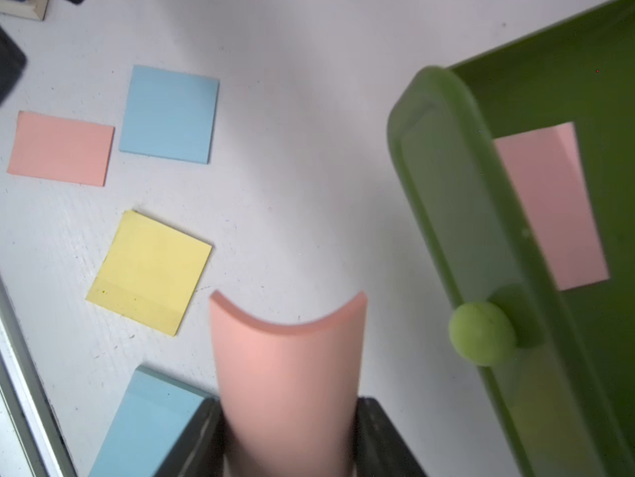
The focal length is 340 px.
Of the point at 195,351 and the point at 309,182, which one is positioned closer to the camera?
the point at 195,351

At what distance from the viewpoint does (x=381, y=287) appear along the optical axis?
1.059 feet

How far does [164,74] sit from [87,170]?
10.6cm

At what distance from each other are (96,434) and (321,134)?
0.997 feet

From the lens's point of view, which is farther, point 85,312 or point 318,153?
point 318,153

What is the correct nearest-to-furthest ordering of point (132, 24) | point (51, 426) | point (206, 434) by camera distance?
point (206, 434)
point (51, 426)
point (132, 24)

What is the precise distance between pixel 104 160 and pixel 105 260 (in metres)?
0.08

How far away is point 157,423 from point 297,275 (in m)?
0.16

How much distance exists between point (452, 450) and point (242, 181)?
0.29 meters

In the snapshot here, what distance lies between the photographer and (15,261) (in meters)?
0.25

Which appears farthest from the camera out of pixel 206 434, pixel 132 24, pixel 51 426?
pixel 132 24

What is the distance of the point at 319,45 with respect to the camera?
13.08 inches

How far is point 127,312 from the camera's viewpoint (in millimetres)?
266

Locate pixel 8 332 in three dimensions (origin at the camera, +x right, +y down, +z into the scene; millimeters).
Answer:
(-246, 70, 247)

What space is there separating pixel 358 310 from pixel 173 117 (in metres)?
0.28

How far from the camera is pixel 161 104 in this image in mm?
288

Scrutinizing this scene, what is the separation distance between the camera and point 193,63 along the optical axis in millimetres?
301

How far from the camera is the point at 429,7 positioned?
367mm

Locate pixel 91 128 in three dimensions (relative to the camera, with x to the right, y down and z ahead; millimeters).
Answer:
(-199, -90, 274)

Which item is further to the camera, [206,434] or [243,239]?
[243,239]

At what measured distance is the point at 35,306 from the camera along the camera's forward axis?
0.827 ft

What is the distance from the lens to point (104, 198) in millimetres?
272

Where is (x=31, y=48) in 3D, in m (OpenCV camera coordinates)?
(-0.255, -0.158, 0.268)
